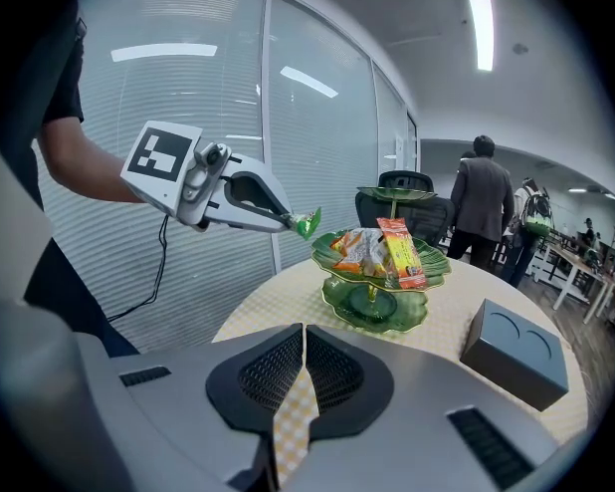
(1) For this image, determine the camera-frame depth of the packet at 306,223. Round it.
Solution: 14 cm
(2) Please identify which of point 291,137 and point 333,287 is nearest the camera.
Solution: point 333,287
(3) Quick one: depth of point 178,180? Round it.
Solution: 11 cm
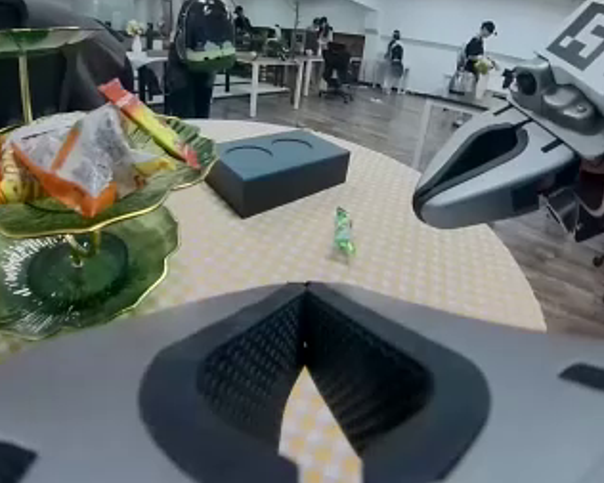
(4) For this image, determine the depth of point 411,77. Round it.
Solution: 523 cm
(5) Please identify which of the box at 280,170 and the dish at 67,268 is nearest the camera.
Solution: the dish
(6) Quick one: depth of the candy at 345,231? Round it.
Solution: 41 cm
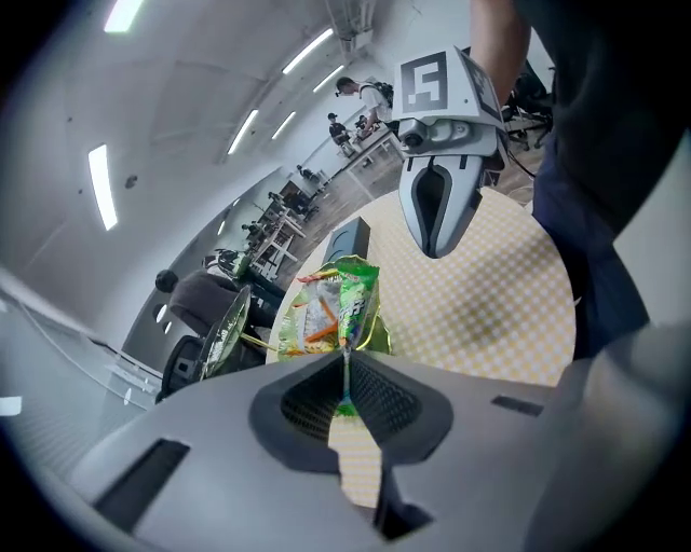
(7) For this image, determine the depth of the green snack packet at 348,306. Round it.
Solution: 12 cm
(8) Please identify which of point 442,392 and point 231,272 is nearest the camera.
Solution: point 442,392
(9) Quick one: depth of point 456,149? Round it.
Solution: 11 cm
